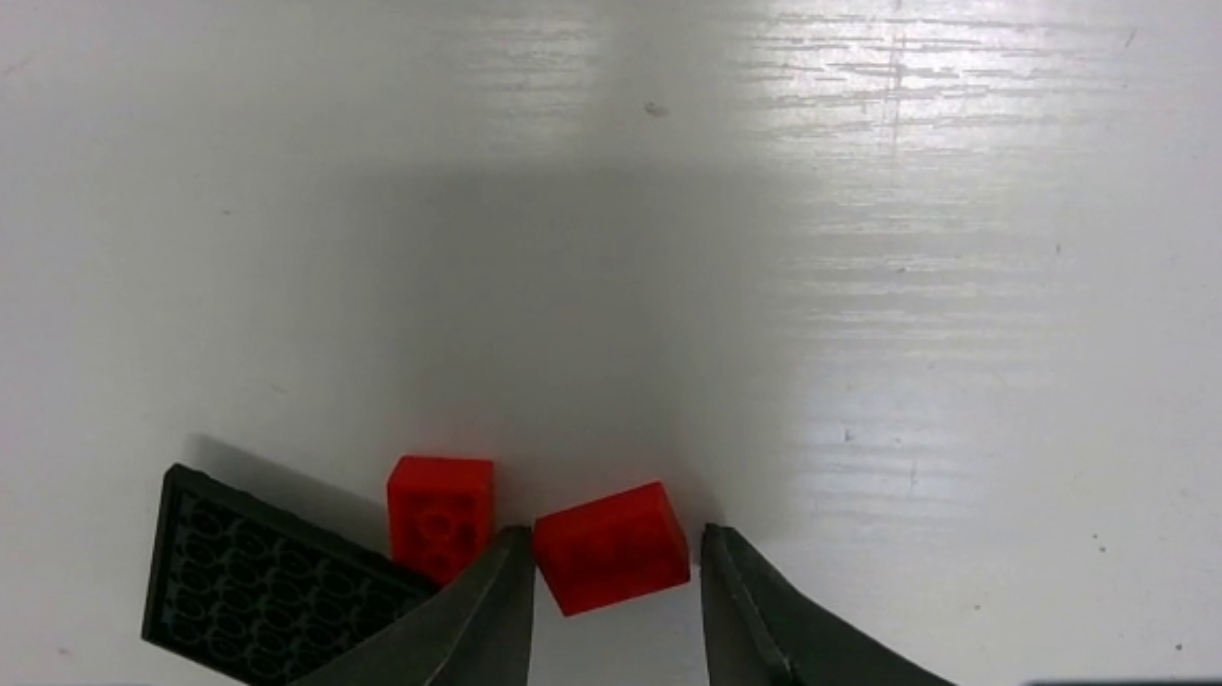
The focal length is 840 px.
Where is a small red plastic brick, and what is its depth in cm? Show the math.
Position in the image: (608, 551)
Endpoints: (597, 502), (626, 599)
Size in pixels = √((626 - 597)² + (599 - 502)²) = 101 px
Physical size ≈ 1.8 cm
Distance from the camera = focal length × physical size / size in pixels = 840 × 1.8 / 101 = 15.0 cm
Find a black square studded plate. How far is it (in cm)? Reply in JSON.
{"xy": [261, 593], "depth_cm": 15.0}
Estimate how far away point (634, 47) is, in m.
0.112
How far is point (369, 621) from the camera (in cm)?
14.9
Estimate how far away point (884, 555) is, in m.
0.148
